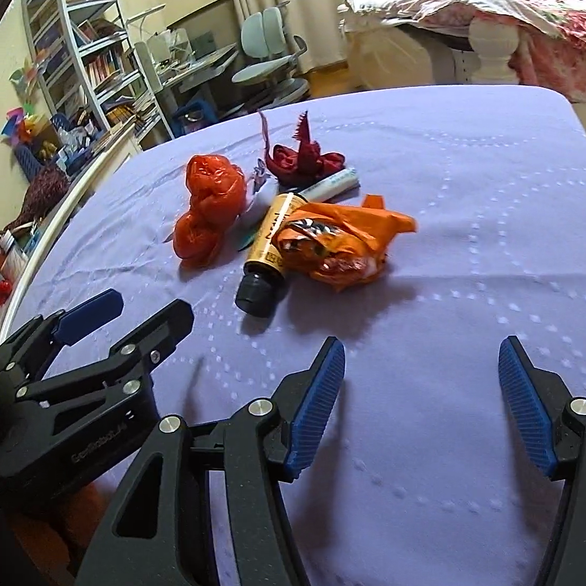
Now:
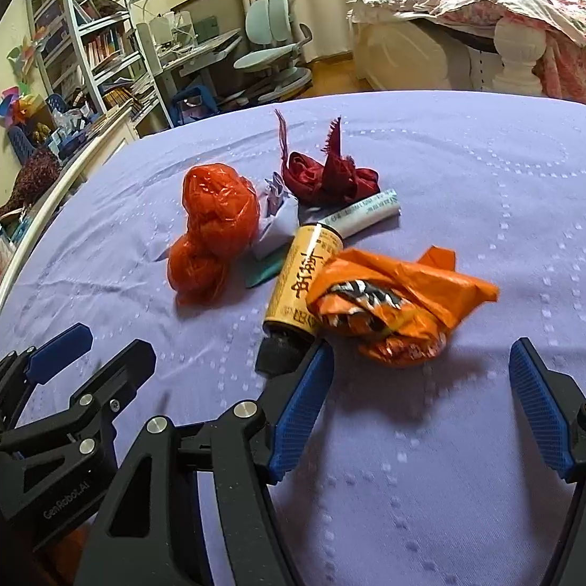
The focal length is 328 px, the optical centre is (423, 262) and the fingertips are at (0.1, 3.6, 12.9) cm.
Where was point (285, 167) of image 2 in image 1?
[268, 156]
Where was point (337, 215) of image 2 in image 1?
[308, 189]
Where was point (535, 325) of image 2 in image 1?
[461, 258]
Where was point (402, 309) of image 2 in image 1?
[336, 235]
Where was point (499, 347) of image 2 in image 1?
[428, 276]
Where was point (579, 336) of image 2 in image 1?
[501, 267]
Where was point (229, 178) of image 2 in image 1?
[222, 163]
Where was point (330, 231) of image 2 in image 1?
[298, 197]
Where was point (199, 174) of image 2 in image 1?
[198, 160]
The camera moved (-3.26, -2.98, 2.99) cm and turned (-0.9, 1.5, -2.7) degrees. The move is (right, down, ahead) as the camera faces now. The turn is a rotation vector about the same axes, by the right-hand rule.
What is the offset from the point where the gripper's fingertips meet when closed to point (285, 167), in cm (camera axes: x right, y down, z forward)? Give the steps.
Same point in image 1: (268, 156)
Lens distortion: too large to triangulate
Depth by eye ≈ 17.0 cm
Right of the camera ≈ -7.9 cm
Down from the camera ≈ -5.4 cm
From the fingertips = (right, down, depth) - fingertips = (-7.9, -5.4, 17.0) - (0.1, 3.6, 12.9) = (-8.0, -9.0, 4.1) cm
Would closing now pinch that exact spot? no
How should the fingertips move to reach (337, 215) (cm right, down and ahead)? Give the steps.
Same point in image 1: (308, 189)
Lens distortion: too large to triangulate
Depth by eye ≈ 17.0 cm
Right of the camera ≈ -4.6 cm
Down from the camera ≈ -2.5 cm
From the fingertips = (right, down, depth) - fingertips = (-4.6, -2.5, 17.0) - (0.1, 3.6, 12.9) = (-4.7, -6.1, 4.1) cm
Would closing now pinch that exact spot? no
